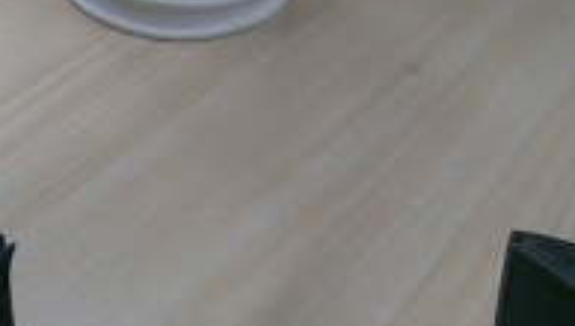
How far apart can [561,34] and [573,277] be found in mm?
201

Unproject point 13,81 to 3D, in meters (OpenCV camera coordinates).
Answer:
(-0.080, -0.024, 0.182)

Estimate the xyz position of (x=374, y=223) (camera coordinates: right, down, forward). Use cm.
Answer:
(2.3, 1.7, 17.8)

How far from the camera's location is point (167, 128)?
184 mm

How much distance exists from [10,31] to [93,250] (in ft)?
0.283

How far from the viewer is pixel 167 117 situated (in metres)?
0.187

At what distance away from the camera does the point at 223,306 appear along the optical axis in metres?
0.150

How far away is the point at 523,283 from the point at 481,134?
0.418 ft

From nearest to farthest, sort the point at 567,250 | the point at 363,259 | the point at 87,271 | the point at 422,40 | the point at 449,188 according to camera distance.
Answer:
the point at 567,250
the point at 87,271
the point at 363,259
the point at 449,188
the point at 422,40

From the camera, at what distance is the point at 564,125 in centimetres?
22.5

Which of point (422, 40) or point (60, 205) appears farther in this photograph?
point (422, 40)

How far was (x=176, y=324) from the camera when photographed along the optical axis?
143 mm

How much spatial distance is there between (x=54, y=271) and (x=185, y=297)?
32mm

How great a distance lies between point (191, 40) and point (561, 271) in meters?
0.153

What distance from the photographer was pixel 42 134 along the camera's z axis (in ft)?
0.562

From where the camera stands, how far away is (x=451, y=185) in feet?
0.638

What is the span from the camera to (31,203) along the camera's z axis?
156 millimetres

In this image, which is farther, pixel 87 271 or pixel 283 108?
pixel 283 108

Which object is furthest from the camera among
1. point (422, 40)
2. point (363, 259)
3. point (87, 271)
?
point (422, 40)

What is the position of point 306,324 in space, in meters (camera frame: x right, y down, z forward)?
(0.004, 0.038, 0.152)

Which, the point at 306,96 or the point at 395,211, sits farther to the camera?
the point at 306,96

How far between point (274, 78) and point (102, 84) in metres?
0.054

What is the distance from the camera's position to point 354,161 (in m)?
0.192
